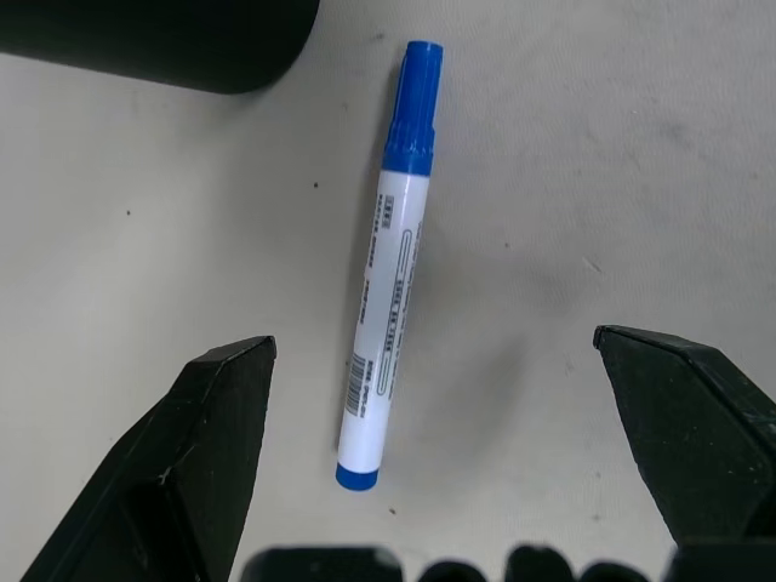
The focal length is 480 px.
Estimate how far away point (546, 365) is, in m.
0.128
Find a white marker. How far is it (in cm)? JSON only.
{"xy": [388, 261], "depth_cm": 13.2}
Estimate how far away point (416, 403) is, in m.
0.145
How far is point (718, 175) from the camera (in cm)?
10.6
